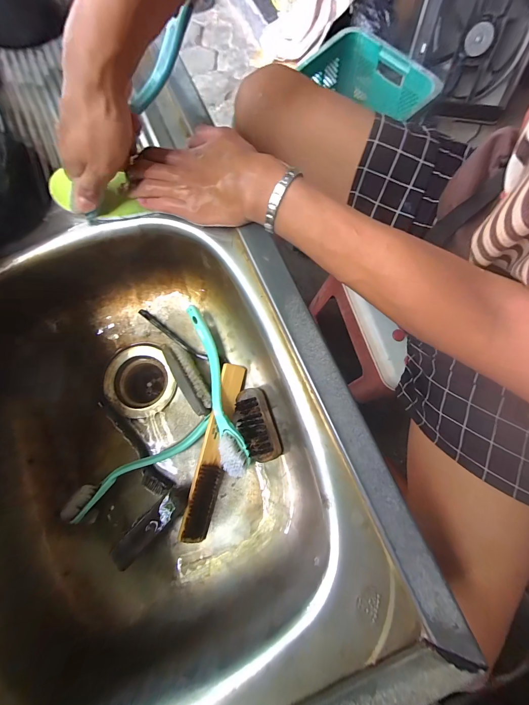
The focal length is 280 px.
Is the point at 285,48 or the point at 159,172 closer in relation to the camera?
the point at 159,172

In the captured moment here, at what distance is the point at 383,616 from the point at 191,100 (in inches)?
23.41

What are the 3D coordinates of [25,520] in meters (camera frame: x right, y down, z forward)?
(-0.292, 0.204, 0.347)

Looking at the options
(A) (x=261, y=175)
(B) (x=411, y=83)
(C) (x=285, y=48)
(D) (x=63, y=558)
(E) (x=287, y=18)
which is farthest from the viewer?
(E) (x=287, y=18)

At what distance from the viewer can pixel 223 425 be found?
0.374m

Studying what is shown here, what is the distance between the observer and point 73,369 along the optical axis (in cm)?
42.1

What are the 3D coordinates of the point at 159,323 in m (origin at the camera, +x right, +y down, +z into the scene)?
(-0.161, -0.044, 0.438)

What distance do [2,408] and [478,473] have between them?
59.8 cm

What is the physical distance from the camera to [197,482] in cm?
36.2

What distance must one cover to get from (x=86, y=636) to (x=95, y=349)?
13.22 inches

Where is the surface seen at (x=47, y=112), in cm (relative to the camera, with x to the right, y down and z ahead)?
(-29.5, -32.6, 38.7)

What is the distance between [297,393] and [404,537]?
6.27 inches

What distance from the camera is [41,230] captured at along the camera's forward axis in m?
0.344

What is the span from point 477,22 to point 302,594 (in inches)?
62.17

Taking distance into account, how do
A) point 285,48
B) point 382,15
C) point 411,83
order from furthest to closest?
point 285,48 > point 382,15 > point 411,83

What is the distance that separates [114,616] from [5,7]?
743mm

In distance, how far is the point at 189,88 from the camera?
0.369 metres

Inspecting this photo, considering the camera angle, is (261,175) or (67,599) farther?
(67,599)

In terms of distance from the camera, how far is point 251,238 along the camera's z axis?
0.349 m

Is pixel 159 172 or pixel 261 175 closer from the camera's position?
pixel 261 175

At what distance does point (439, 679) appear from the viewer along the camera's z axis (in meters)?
0.230

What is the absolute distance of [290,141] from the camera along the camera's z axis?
377mm

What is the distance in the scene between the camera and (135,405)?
424 mm
